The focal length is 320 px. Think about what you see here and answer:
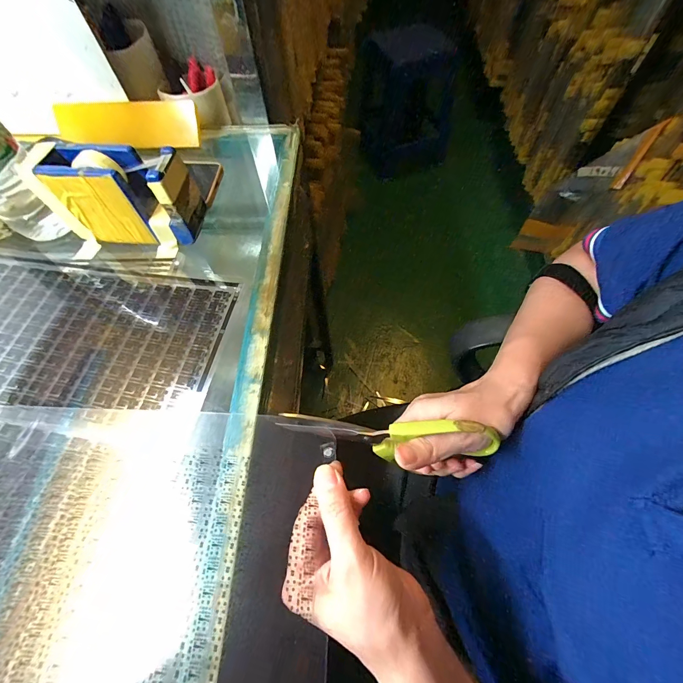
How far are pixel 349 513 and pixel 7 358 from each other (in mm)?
329

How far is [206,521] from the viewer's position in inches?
8.54

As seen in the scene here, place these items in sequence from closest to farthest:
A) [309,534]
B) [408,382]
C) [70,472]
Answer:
[309,534] < [70,472] < [408,382]

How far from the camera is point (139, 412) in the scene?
255 mm

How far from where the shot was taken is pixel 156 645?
0.189m

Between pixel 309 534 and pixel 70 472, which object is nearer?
pixel 309 534

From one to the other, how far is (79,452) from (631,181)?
3.578ft

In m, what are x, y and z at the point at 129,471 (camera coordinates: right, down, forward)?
(-0.155, 0.095, 0.235)

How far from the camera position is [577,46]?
960 millimetres

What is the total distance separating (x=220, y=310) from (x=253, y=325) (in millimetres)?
34

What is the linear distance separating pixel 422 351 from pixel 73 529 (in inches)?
41.69

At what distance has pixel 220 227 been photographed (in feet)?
1.892

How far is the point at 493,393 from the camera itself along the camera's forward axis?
0.253 m

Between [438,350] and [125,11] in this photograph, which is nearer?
[125,11]

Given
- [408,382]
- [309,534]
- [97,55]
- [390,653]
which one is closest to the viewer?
[390,653]

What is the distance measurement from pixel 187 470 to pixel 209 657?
0.107m

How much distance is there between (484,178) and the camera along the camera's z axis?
1.349m

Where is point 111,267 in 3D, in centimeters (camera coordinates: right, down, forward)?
(-23.9, -7.7, 33.4)

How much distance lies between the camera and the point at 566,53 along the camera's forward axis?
3.330 feet

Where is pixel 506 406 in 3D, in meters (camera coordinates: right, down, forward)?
(0.127, 0.050, 0.246)

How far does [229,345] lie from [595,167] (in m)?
0.993

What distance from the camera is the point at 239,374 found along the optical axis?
0.906 ft

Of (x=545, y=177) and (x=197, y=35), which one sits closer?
(x=197, y=35)
